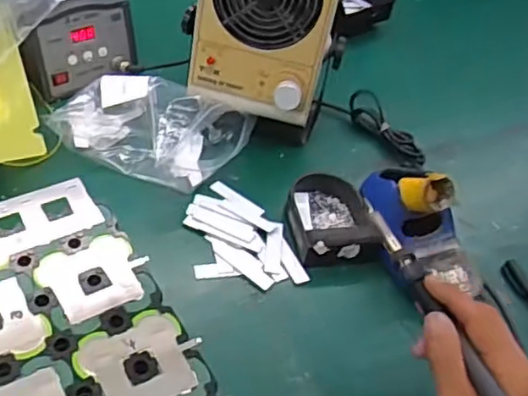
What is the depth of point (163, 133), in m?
0.656
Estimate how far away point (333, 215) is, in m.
0.615
